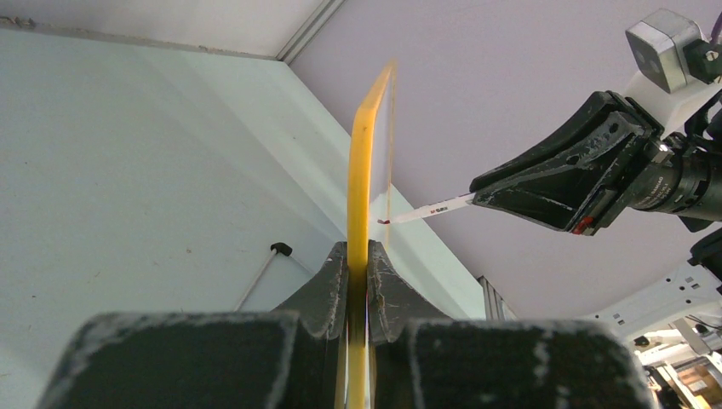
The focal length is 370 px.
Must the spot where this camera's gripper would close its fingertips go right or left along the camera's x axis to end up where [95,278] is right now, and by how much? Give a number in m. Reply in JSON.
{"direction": "left", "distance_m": 0.178}

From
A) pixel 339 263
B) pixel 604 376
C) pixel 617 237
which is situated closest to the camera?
pixel 604 376

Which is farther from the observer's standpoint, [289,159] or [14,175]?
[289,159]

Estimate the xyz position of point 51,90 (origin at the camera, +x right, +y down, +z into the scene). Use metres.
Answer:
(-0.268, -0.098, 0.311)

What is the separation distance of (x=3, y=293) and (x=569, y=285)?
1.001 metres

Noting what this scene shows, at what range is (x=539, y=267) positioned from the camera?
89.9cm

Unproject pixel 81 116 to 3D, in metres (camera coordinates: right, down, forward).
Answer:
(-0.247, -0.078, 0.318)

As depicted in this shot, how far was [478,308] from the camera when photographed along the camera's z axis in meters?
0.774

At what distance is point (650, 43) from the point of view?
0.228 meters

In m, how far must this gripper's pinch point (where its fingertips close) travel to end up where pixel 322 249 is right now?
0.327

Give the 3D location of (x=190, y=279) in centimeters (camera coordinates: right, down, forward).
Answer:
(-14.1, 6.0, 29.7)

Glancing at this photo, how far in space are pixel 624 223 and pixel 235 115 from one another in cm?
84.8

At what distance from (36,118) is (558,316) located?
1.052m

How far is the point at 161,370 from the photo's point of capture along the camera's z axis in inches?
1.24

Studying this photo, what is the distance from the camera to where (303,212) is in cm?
49.3

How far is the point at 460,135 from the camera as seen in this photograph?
32.84 inches

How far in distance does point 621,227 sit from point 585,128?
693 millimetres

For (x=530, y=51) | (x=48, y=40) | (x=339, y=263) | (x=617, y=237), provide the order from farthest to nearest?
(x=617, y=237) → (x=530, y=51) → (x=48, y=40) → (x=339, y=263)

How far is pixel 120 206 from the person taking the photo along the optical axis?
11.45 inches

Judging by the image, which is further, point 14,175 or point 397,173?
point 397,173

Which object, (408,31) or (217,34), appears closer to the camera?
(217,34)

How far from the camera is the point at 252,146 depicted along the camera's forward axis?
499 mm

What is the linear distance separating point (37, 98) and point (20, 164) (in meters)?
0.078

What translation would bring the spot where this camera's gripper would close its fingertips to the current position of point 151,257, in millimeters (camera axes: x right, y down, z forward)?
(-164, 22, 135)

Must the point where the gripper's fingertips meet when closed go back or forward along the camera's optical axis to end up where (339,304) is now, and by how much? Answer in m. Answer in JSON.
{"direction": "back", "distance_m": 0.064}

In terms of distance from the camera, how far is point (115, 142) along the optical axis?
32.7 cm

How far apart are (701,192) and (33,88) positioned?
538 mm
